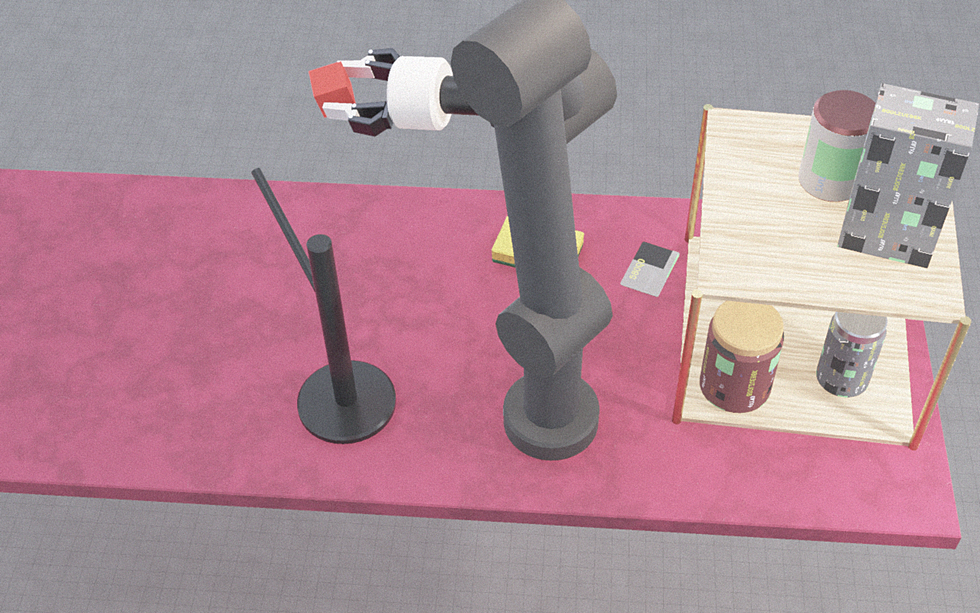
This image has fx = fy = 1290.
distance the card @ (650, 269) and the box @ (908, 174)
[a] 0.21 m
[b] 0.70 m
[c] 0.32 m
[d] 0.47 m
[d] 0.47 m
distance the block @ (331, 85) and the jar @ (850, 353)
[a] 1.25 m
[b] 0.68 m
[c] 0.37 m
[d] 2.31 m
[b] 0.68 m
distance pixel (756, 99) and pixel (491, 155)
[a] 0.63 m
[b] 1.06 m
[c] 0.38 m
[a] 0.63 m
distance pixel (558, 533) and pixel (637, 84)
[a] 1.21 m
[b] 0.73 m
[c] 0.44 m
[d] 0.27 m
[a] 1.21 m
